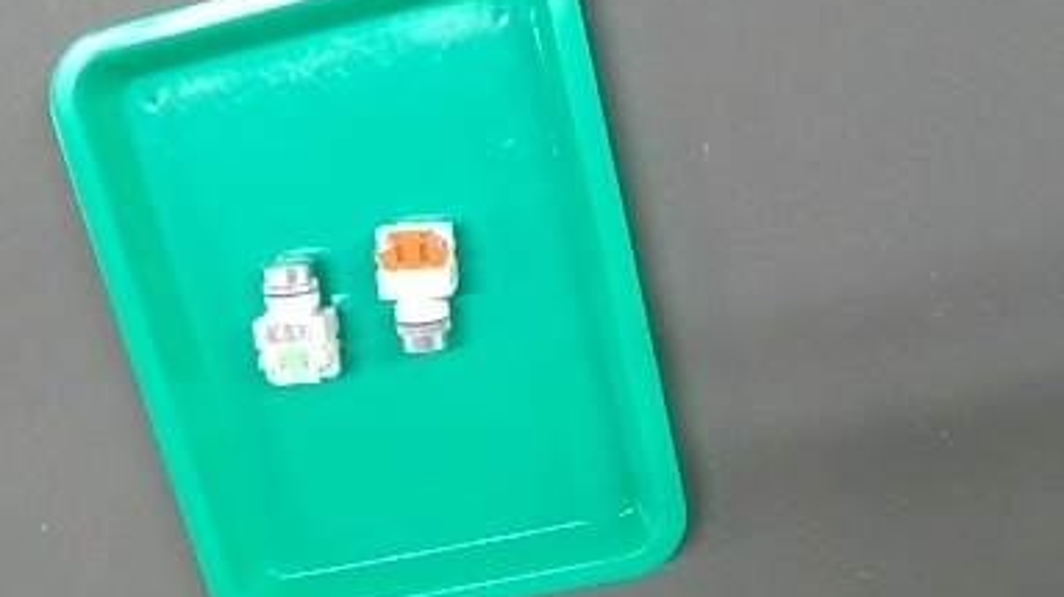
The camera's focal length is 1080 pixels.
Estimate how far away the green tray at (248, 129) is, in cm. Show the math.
Physical size ≈ 26.5 cm
Edges: (131, 360), (630, 235)
Size in pixels = √((630 - 131)² + (360 - 235)²) = 514 px
Distance from the camera = focal length × physical size / size in pixels = 1080 × 26.5 / 514 = 55.7 cm
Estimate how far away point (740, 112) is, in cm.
53.1
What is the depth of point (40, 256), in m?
0.573
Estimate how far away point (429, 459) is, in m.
0.587
